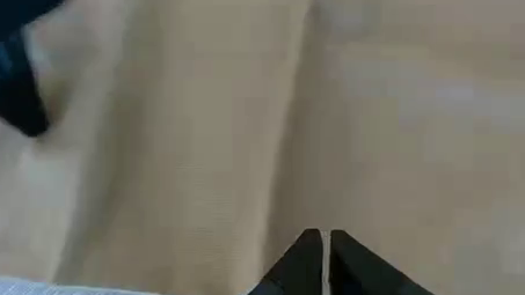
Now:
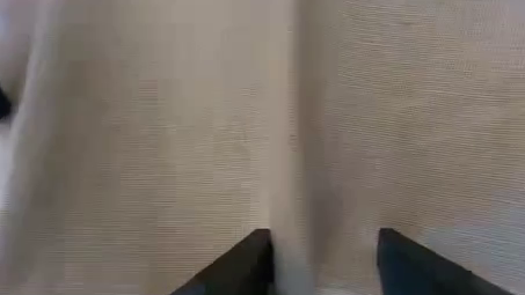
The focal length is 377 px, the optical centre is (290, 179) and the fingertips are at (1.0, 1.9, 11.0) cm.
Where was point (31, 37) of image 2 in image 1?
[80, 76]
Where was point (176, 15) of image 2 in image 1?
[201, 82]
